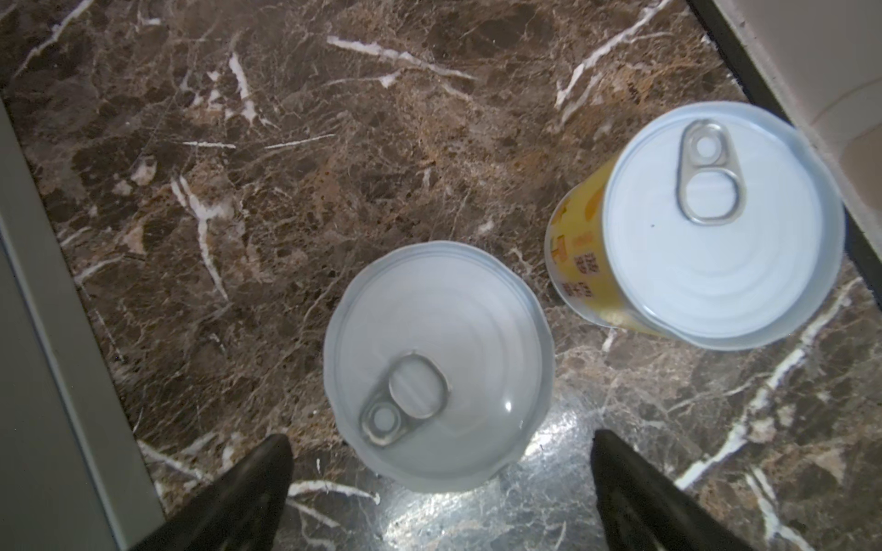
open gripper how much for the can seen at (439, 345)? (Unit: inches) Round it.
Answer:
I'd say 3 in.
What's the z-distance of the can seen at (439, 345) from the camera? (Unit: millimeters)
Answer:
Depth: 101 mm.
